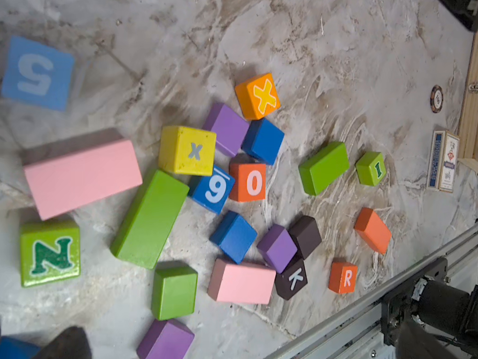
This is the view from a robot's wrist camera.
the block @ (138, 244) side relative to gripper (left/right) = left
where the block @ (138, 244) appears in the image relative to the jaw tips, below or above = above
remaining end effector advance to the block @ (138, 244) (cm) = 10.1
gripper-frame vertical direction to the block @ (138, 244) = down
